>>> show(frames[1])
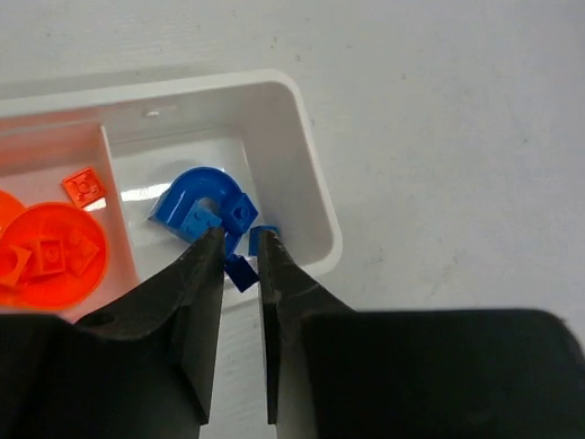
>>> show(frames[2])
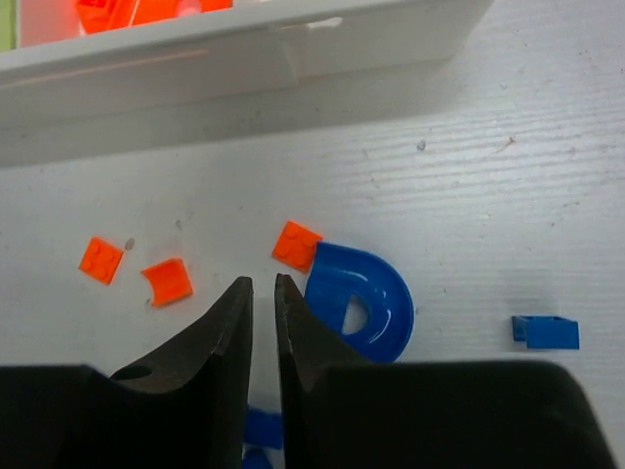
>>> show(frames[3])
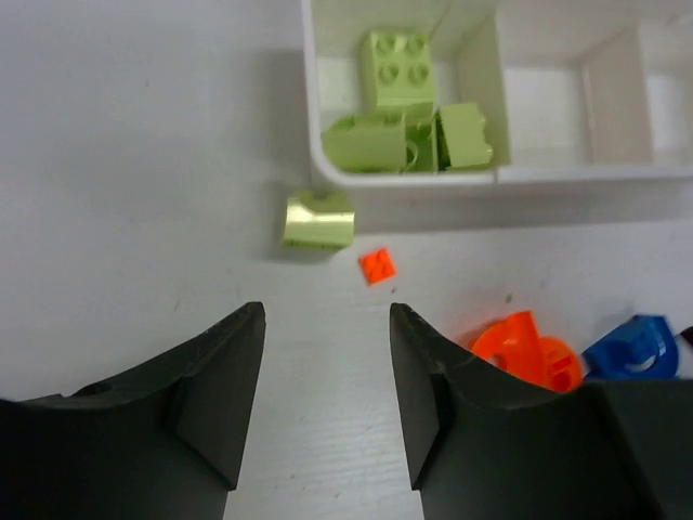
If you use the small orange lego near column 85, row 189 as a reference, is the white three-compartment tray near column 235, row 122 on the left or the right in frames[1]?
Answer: Right
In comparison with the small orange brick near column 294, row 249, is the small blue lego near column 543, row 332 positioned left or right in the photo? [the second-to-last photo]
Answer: Right
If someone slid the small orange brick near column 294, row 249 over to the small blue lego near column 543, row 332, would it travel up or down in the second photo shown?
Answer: Down
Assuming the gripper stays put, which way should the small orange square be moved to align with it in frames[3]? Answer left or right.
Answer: Left
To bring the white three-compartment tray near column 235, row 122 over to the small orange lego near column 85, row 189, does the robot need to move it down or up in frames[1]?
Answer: Down
